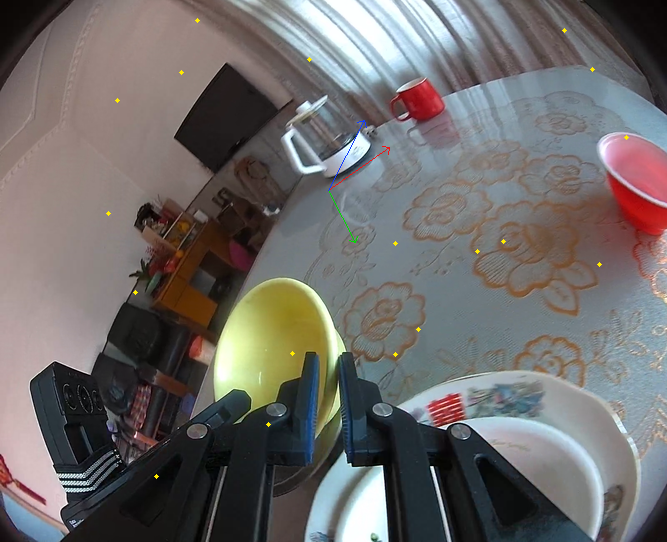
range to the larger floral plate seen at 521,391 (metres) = 0.092
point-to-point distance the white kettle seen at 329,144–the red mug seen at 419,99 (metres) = 0.220
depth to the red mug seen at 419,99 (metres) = 0.393
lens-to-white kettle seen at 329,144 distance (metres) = 0.475
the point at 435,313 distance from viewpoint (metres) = 0.199
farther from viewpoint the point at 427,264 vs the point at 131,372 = point at 131,372
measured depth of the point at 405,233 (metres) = 0.281
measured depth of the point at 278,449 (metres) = 0.064
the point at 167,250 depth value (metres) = 2.540
